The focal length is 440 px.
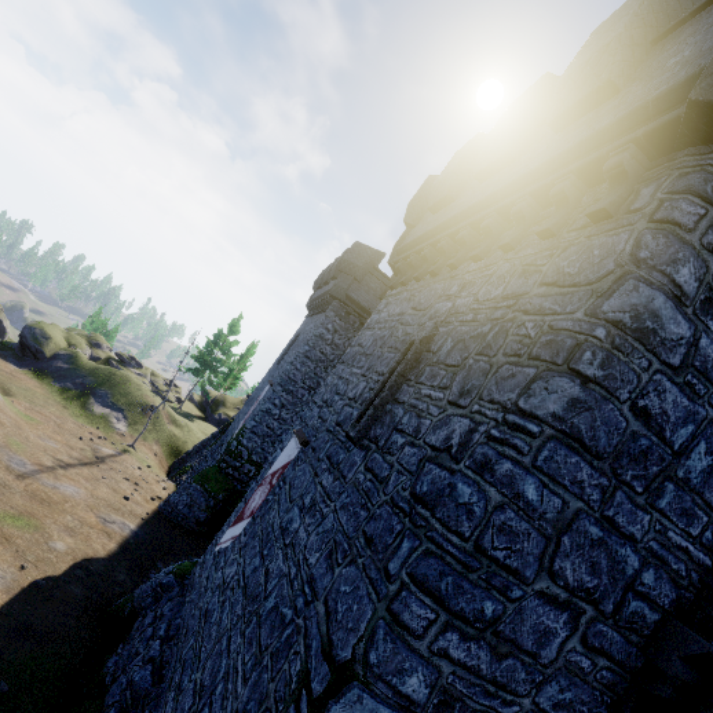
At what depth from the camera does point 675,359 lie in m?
4.73

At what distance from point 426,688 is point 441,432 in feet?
9.05

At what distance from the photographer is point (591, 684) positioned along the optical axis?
4.67 metres

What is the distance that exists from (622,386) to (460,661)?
3227 mm

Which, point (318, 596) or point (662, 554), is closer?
point (662, 554)

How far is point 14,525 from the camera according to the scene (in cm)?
1394

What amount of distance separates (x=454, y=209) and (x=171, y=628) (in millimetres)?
12249

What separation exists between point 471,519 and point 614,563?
1724mm

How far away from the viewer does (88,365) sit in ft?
114

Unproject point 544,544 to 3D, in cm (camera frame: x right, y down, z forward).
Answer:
(191, 192, 445)

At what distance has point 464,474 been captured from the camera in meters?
4.72

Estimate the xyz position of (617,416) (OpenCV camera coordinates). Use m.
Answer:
(2.68, 0.63, 4.59)

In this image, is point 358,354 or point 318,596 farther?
point 358,354

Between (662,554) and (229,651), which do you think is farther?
(229,651)

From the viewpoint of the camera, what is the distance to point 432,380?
693 cm

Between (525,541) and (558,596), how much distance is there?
76 cm

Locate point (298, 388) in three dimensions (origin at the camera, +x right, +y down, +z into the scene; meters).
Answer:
(-3.18, 1.81, 23.70)

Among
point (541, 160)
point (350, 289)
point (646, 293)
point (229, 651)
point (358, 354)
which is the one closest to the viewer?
point (646, 293)

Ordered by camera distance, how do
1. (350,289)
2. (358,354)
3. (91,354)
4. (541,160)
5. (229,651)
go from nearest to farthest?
1. (229,651)
2. (541,160)
3. (358,354)
4. (350,289)
5. (91,354)

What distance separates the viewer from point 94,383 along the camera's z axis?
32544 millimetres

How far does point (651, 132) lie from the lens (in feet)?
17.4

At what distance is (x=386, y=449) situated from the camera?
22.2ft

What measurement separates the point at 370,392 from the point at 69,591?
458 inches
